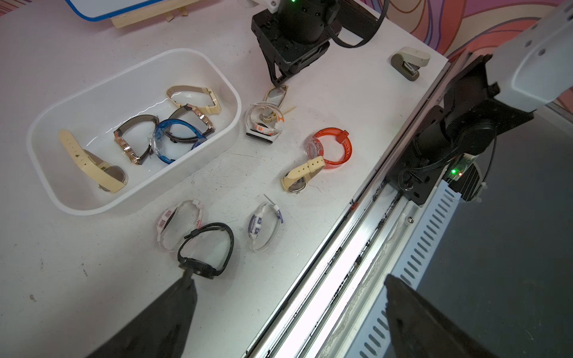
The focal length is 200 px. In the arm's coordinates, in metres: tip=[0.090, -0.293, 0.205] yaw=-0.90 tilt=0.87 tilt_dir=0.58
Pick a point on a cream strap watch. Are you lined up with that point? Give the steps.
Cream strap watch: pixel (94, 170)
Spot straight below the gripper: (272, 273)
Gap right in the picture ≈ -0.229 m
Gap up in the picture ≈ 0.112 m
Picture right, in the arm's axes = (cos(yaw), sin(yaw)) = (cos(-0.90), sin(-0.90)) = (0.622, -0.783)
Picture up, in the arm's axes = (-sin(yaw), cos(yaw)) = (0.783, 0.622)
Move = gap right × picture right + gap up × picture up = -0.229 × (0.622, -0.783) + 0.112 × (0.783, 0.622) = (-0.055, 0.249) m
Target = tip + move = (0.090, -0.293) + (-0.055, 0.249) = (0.035, -0.044) m
Length of the move = √((-0.055)² + 0.249²) = 0.255 m
Lined up (within 0.02 m)? 0.255 ≥ 0.02, so no
